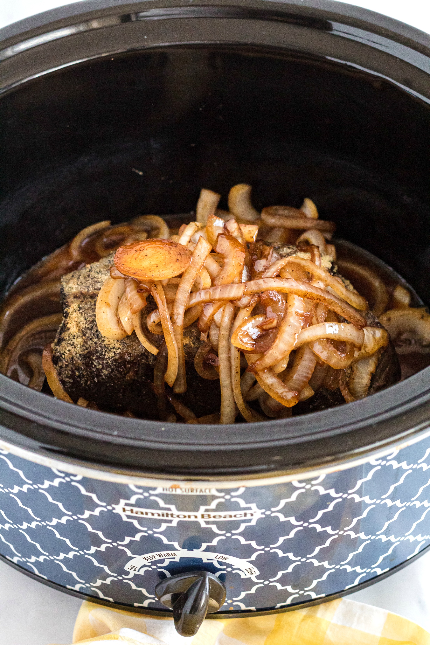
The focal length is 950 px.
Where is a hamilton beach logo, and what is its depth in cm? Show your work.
Location: (185, 515)
Edges: (113, 509), (263, 514)
Size in pixels = √((263 − 113)² + (514 − 509)²) = 150 px
True size ≈ 8.0 cm
Depth = focal length × true size / size in pixels = 950 × 8.0 / 150 = 50.7 cm
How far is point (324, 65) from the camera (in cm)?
68.5
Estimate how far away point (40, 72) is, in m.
0.671
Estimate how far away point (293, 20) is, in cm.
68.5
